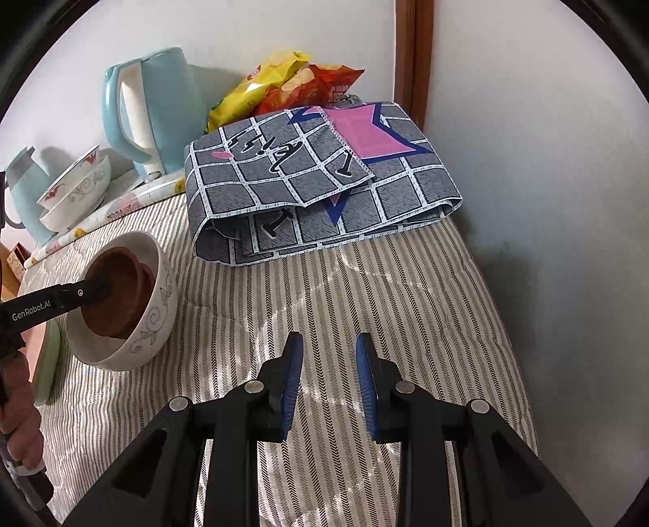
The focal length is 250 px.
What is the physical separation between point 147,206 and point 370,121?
1.054 feet

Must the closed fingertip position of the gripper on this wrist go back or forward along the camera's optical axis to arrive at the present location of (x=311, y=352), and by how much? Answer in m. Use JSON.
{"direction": "forward", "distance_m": 0.042}

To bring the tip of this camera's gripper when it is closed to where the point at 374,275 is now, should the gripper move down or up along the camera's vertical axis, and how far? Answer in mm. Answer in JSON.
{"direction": "up", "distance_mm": 37}

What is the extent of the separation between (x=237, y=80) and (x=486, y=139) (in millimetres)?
422

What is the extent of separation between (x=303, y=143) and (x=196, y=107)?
0.199 metres

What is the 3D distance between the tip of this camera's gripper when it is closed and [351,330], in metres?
0.052

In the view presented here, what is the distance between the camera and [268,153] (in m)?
0.233

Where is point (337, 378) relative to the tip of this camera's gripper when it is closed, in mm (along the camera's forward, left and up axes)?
(32, -4, -33)

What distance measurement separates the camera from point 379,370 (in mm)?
88

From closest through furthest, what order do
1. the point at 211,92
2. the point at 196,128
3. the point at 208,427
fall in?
the point at 208,427 → the point at 196,128 → the point at 211,92

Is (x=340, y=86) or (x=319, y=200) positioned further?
(x=340, y=86)

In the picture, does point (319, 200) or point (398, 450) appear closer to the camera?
point (398, 450)

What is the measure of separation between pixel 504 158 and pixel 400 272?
0.756 feet

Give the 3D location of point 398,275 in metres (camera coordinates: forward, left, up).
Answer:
(0.204, -0.058, 0.001)

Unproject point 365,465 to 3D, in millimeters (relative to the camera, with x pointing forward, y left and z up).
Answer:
(127, -23, -123)

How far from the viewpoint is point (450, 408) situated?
6.9 centimetres

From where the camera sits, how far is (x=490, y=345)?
0.542 ft

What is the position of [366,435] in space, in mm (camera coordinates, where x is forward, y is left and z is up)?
(139, -24, -104)

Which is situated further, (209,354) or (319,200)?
(319,200)

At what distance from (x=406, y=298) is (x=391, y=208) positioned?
0.268ft

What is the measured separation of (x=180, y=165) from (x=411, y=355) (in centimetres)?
37.1

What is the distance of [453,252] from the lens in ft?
0.702

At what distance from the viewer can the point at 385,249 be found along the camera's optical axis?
0.217 metres

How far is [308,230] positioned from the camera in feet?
0.730

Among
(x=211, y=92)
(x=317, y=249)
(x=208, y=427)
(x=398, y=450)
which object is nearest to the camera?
(x=208, y=427)

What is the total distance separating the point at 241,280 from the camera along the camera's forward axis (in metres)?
0.205

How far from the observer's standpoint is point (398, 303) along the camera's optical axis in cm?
19.0
